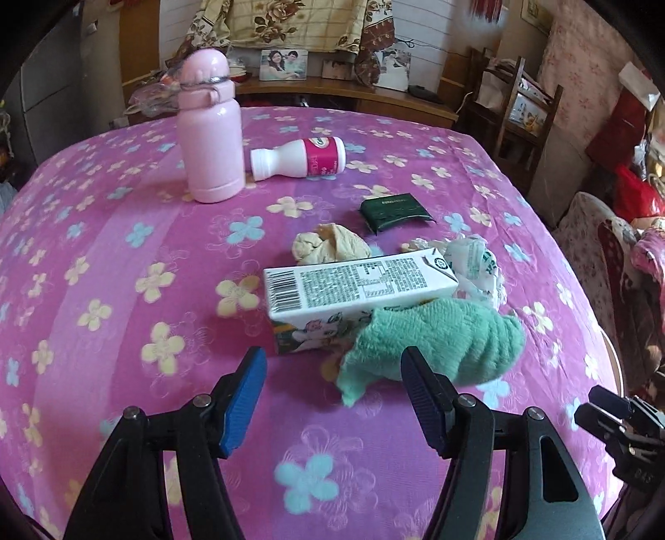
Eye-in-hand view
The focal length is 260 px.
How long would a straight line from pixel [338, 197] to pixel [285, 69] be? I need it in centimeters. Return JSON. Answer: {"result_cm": 127.8}
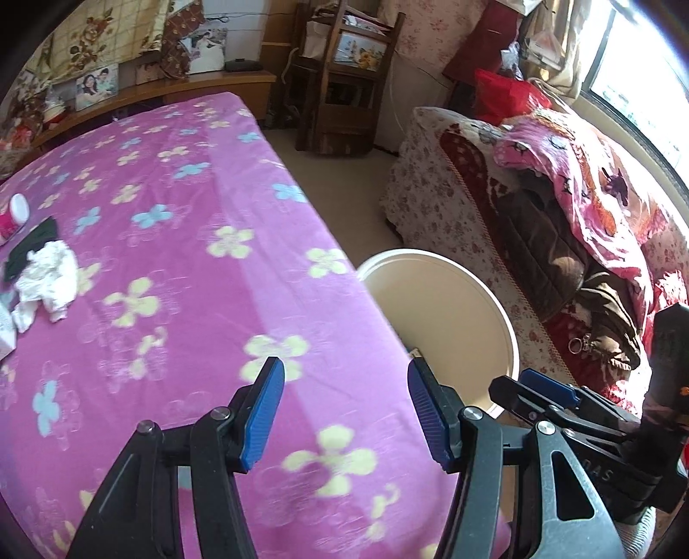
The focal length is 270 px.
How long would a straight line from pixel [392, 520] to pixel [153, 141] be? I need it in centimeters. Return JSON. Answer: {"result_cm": 52.6}
